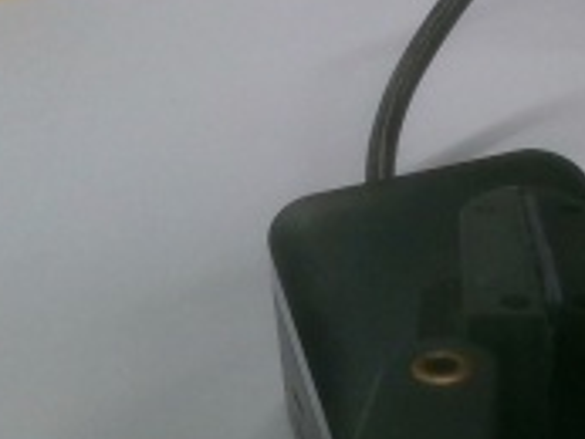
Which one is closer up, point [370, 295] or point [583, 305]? Point [583, 305].
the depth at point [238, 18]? About 26.7 cm from the camera.
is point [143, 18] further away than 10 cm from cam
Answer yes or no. yes
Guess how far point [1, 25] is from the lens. Approximately 26.8 cm.
